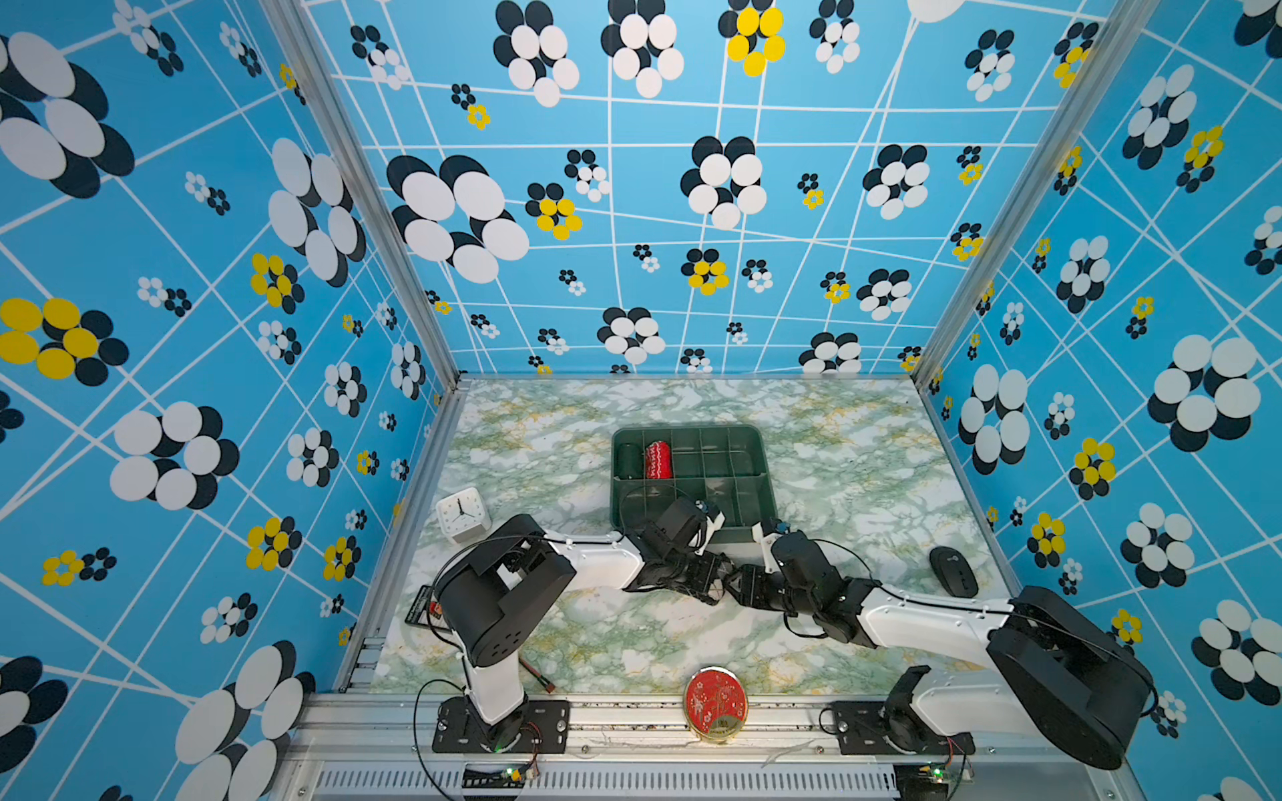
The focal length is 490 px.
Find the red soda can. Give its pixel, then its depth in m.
(659, 455), 1.006 m
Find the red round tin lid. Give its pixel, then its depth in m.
(717, 700), 0.745 m
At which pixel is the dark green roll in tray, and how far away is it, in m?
(629, 458), 1.007 m
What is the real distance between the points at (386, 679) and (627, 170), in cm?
96.2
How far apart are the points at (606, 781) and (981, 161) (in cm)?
118.5
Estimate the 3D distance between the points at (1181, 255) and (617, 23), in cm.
84.2
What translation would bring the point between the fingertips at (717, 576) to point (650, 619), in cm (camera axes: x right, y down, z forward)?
-12.1, 6.3, -3.7
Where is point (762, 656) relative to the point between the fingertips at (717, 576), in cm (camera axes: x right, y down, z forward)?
6.5, 11.0, -7.5
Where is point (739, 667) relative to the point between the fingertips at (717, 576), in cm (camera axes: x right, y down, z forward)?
2.5, 12.3, -8.7
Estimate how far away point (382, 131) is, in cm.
83.1
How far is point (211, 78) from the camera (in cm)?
60.8
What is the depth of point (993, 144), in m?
0.85
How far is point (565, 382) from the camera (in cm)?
121.7
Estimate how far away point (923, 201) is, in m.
0.93
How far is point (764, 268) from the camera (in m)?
1.04
